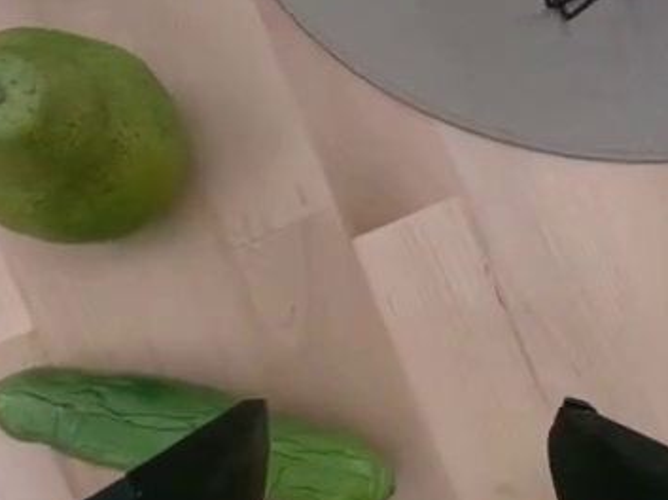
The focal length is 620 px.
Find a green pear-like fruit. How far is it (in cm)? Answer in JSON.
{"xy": [65, 146], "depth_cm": 18.0}
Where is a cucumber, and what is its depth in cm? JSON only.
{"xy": [108, 417], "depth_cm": 21.9}
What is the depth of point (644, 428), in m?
0.243
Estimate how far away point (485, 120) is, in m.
0.238
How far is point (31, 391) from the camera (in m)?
0.228
